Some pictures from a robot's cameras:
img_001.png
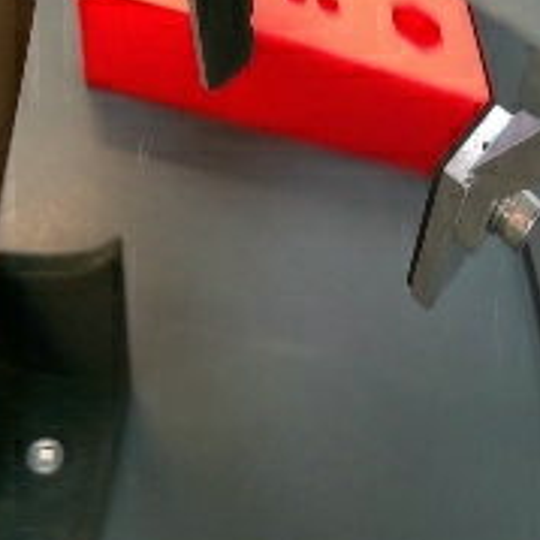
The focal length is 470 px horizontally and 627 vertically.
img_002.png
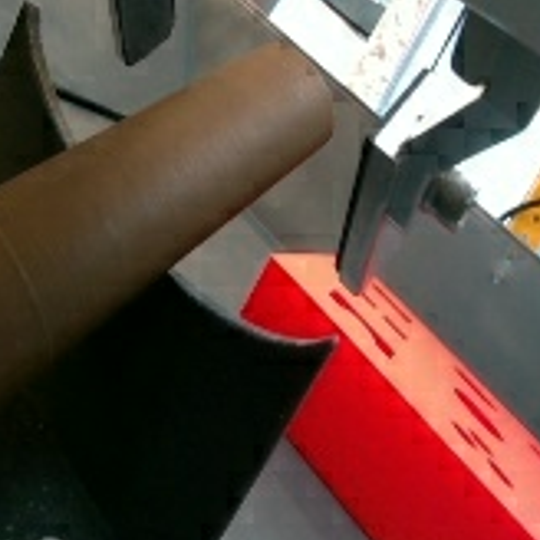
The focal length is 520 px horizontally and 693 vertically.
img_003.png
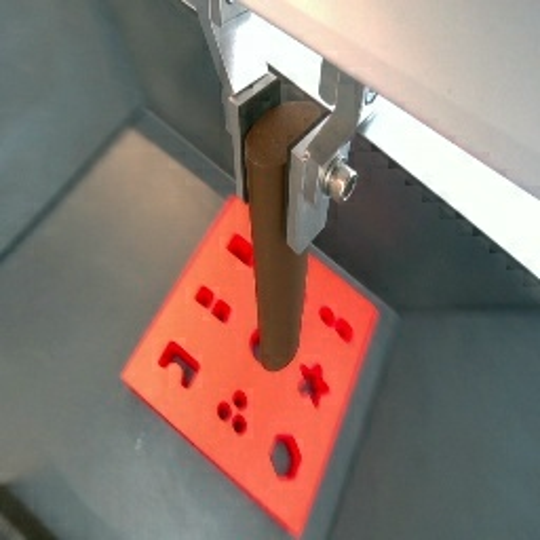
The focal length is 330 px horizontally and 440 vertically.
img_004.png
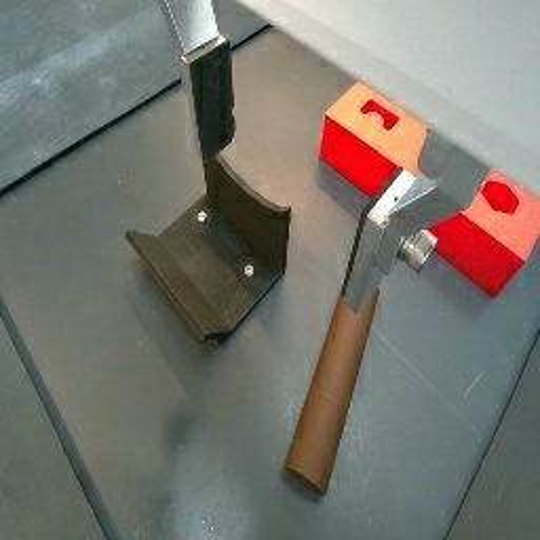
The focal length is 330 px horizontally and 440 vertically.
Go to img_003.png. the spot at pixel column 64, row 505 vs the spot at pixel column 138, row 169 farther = The spot at pixel column 138, row 169
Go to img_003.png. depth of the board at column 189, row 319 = 39cm
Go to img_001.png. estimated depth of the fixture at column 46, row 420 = 18cm
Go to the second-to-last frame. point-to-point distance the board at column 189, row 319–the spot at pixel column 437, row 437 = 31cm
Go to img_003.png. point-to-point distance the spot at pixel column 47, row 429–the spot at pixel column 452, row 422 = 47cm
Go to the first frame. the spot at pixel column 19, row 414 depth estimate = 18cm
